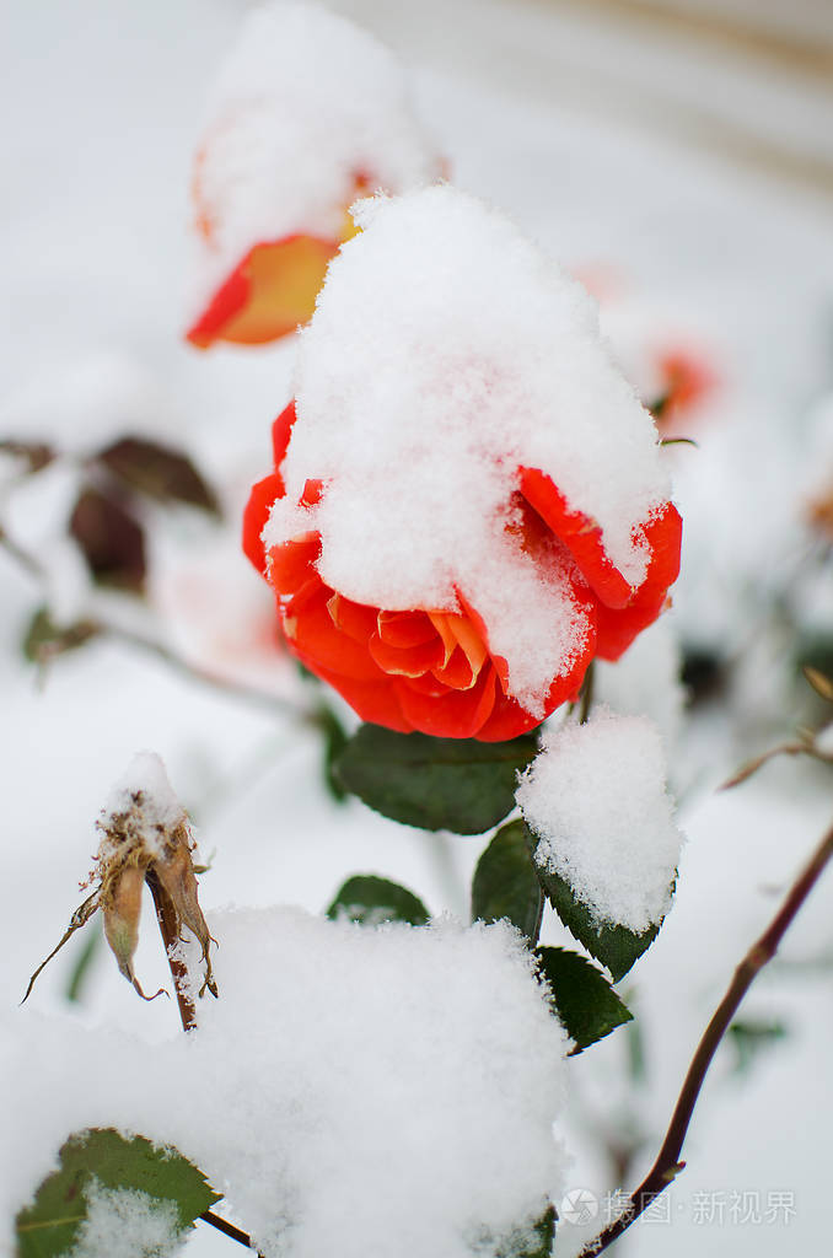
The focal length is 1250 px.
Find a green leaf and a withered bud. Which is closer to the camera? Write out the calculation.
Green leaf: pixel (434, 778), depth ≈ 25.8 cm
Withered bud: pixel (143, 860), depth ≈ 21.2 cm
Comparison: 21.2 < 25.8
Closer to the camera: withered bud
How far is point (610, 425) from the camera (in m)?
0.210
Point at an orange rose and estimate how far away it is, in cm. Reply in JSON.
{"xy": [444, 640], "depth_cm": 21.2}
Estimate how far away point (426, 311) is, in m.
0.210
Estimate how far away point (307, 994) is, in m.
0.235
